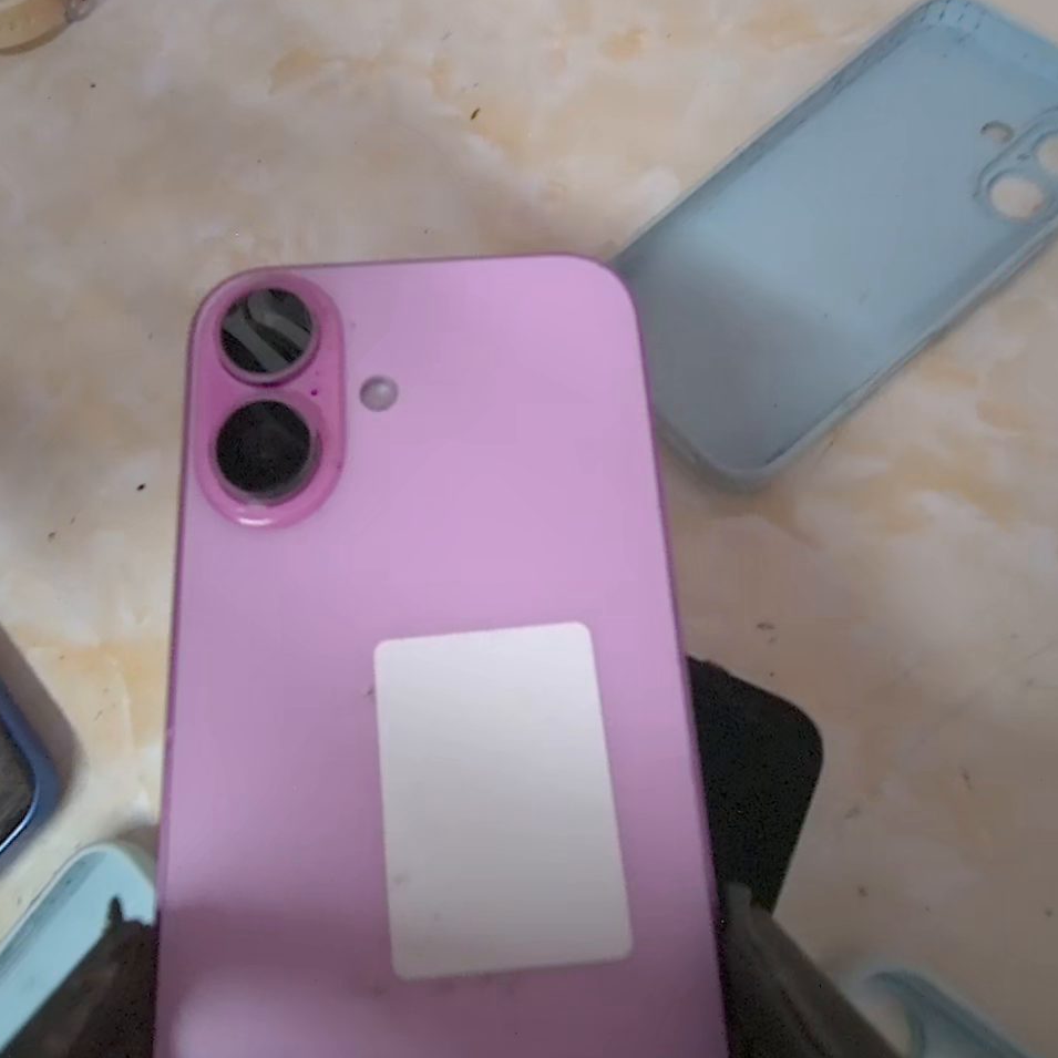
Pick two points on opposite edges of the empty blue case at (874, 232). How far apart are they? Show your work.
True span ~ 7.7 cm
Edges: (779, 118), (952, 324)
Apparent span = sqrt((952 - 779)**2 + (324 - 118)**2) = 269 px
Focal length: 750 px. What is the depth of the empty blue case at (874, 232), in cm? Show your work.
Depth = focal length * true span / apparent span = 750 * 7.7 / 269 = 21.5 cm
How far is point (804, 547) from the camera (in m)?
0.189
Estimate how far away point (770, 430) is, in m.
0.197
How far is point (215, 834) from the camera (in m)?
0.096
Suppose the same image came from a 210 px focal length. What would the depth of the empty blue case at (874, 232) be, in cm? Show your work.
Depth = focal length * true span / apparent span = 210 * 7.7 / 269 = 6.0 cm
